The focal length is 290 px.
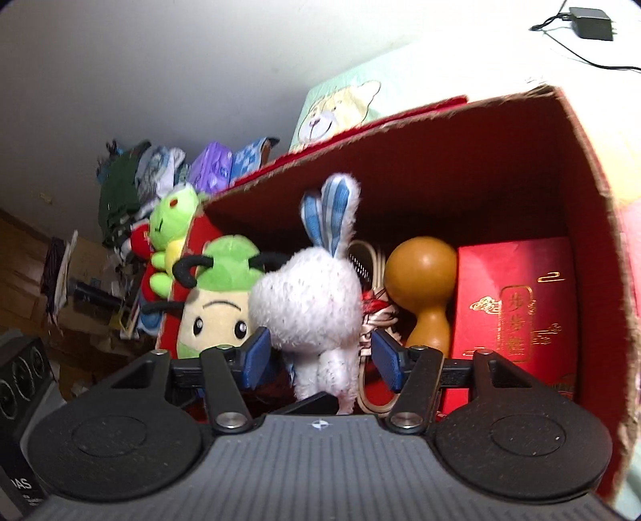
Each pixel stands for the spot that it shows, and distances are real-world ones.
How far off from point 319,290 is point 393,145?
93 millimetres

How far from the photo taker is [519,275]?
15.0 centimetres

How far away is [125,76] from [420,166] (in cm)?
70.9

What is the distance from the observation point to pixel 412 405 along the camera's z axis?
0.062m

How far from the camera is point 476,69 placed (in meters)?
0.289

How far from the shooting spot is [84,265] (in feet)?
2.867

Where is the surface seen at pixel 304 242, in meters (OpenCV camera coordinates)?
(-0.016, -0.016, 0.280)

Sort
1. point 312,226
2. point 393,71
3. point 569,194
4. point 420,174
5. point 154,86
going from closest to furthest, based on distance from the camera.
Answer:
point 569,194 → point 420,174 → point 312,226 → point 393,71 → point 154,86

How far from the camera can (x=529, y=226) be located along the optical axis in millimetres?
167

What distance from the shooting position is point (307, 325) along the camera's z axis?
0.159m

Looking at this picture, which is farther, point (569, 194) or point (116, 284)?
point (116, 284)

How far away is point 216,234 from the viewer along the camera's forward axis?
0.272 metres

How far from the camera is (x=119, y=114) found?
593mm

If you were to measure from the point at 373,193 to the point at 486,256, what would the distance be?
0.087 metres

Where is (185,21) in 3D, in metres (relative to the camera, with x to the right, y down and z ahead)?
(-0.253, -0.441, 0.378)

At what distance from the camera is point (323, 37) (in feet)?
1.361

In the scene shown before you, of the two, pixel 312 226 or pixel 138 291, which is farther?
pixel 138 291

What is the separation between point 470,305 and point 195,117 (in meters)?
0.707

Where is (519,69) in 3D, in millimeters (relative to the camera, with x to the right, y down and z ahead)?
(239, -231, 248)

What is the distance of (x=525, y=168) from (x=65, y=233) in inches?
87.96

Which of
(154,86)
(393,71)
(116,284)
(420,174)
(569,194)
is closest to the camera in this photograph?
(569,194)

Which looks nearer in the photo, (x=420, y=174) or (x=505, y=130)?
(x=505, y=130)

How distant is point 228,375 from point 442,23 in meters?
0.541
